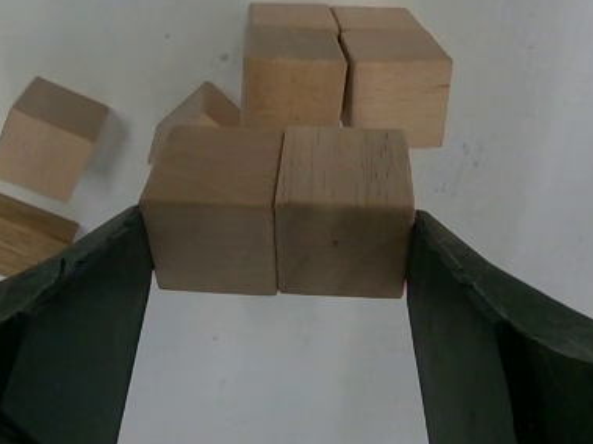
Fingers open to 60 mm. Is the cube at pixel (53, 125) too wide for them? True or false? false
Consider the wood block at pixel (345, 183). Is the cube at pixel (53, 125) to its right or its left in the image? left
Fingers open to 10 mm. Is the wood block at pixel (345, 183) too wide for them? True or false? true
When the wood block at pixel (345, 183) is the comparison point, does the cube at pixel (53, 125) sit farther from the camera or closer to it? farther
